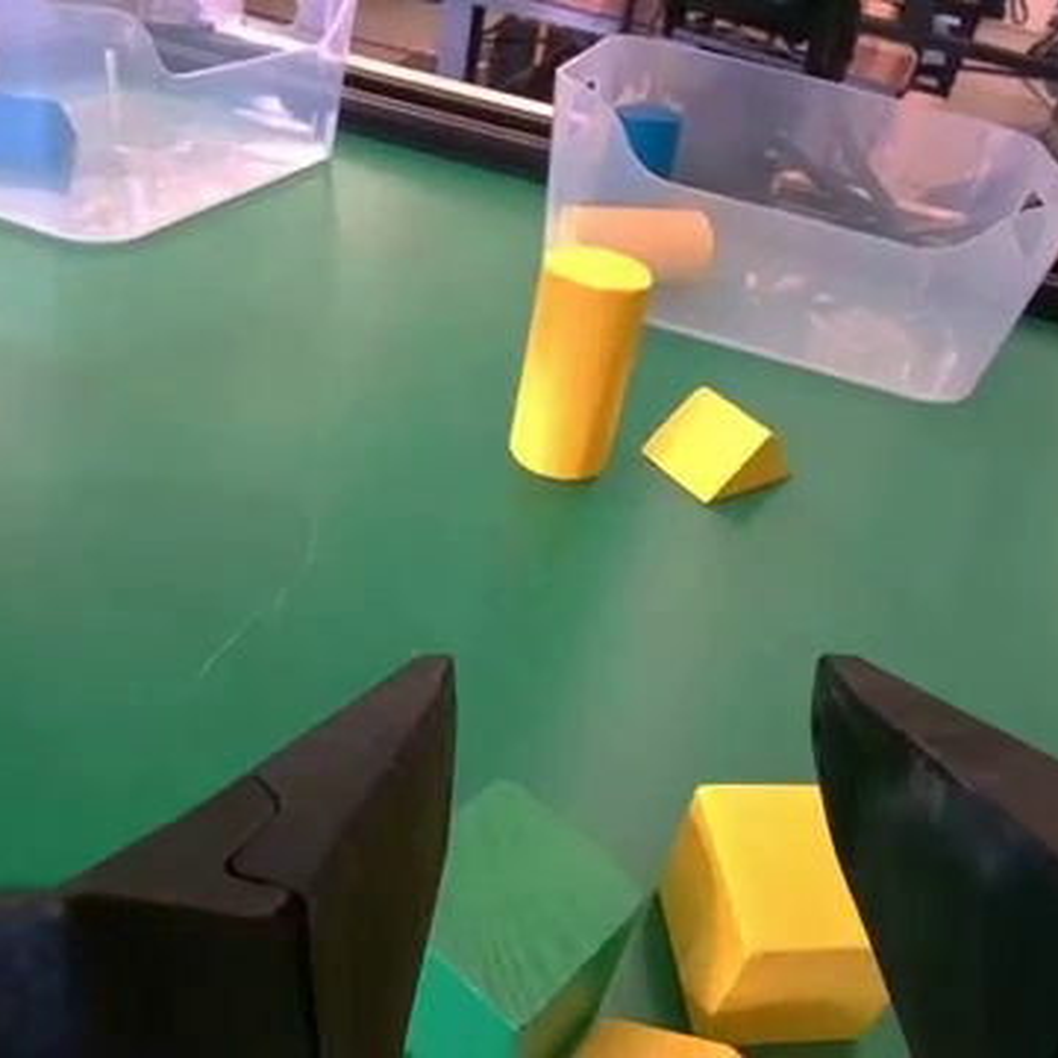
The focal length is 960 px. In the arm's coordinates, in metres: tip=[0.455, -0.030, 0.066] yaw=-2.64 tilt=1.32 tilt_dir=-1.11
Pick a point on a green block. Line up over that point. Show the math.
Green block: pixel (539, 927)
Going straight down, the gripper lands at: (577, 917)
Error right in the picture ≈ -0.005 m
Error up in the picture ≈ -0.002 m
Picture right, in the arm's axes = (cos(yaw), sin(yaw)) = (cos(-2.64), sin(-2.64)) = (-0.877, -0.481)
Picture up, in the arm's axes = (-sin(yaw), cos(yaw)) = (0.481, -0.877)
Move = error right × picture right + error up × picture up = -0.005 × (-0.877, -0.481) + (-0.002) × (0.481, -0.877) = (0.003, 0.004) m
New position = tip + move = (0.455, -0.030) + (0.003, 0.004) = (0.458, -0.026) m
Length of the move = √(0.003² + 0.004²) = 0.005 m
Lined up to begin with (within 0.02 m)? 0.005 < 0.02, so yes
